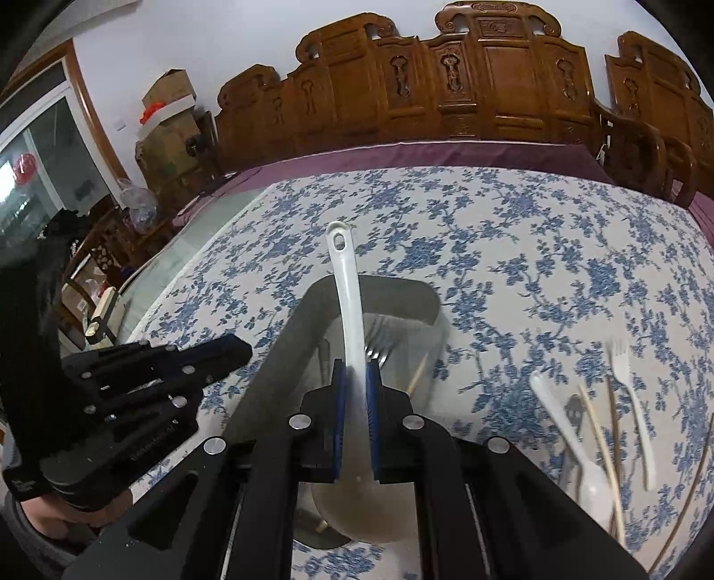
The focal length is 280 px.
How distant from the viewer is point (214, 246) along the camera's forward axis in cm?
53.2

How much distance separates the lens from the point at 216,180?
1.525m

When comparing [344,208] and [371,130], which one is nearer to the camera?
[344,208]

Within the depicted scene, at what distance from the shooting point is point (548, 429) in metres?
0.154

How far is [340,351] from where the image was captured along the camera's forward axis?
25.9cm

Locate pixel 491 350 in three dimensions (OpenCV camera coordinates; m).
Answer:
(0.118, 0.042, 0.216)

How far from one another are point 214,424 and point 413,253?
30.1 centimetres

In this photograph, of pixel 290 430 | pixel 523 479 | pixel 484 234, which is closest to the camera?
pixel 523 479

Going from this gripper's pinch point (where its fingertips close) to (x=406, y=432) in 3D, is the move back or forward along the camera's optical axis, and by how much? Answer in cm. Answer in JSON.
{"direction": "back", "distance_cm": 5.4}

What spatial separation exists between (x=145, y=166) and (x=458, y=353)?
215.4 cm

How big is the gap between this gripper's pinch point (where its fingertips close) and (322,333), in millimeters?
151

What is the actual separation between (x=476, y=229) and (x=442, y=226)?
0.047 metres

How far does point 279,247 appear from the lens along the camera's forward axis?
17.06 inches

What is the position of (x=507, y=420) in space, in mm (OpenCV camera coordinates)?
(115, 91, 172)

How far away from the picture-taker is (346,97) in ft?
3.350

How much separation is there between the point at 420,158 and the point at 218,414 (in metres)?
0.922

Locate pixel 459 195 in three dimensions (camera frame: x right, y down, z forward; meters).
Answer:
(0.167, -0.171, 0.397)

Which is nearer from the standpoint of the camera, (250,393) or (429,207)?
(250,393)

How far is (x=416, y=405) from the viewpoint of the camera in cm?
20.2

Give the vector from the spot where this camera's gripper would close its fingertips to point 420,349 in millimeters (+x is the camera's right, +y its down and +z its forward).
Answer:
(56, 6, 106)

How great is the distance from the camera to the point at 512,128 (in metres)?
0.782

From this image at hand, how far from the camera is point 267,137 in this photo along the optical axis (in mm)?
1336

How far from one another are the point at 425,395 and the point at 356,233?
26.4 centimetres

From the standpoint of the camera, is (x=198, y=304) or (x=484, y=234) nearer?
(x=484, y=234)

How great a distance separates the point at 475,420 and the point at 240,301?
32.6 cm

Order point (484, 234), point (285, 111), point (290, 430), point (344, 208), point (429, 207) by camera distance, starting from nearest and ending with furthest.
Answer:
point (290, 430) < point (484, 234) < point (429, 207) < point (344, 208) < point (285, 111)

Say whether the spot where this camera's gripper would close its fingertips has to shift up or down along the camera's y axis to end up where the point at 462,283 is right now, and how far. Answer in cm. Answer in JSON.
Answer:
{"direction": "up", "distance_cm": 5.5}
